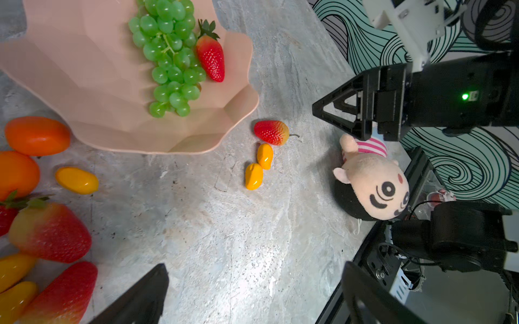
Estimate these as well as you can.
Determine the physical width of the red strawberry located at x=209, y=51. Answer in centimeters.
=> Around 3.6 centimeters across.
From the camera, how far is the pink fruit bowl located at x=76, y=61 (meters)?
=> It's 0.204 meters away.
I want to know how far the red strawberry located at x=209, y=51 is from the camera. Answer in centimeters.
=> Close to 24.9 centimeters.
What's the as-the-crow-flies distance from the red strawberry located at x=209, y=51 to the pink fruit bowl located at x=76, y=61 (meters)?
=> Approximately 0.150 meters.
